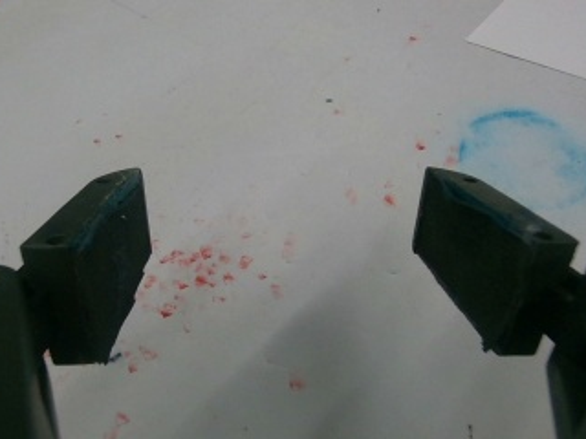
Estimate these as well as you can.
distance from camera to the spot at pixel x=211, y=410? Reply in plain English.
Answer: The depth is 12.1 centimeters.
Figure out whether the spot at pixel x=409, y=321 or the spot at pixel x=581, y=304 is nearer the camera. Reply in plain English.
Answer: That would be the spot at pixel x=581, y=304.
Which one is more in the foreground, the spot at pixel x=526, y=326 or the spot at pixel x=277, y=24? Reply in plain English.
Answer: The spot at pixel x=526, y=326.
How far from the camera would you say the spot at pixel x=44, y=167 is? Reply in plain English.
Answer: I'd say 19.0 centimeters.
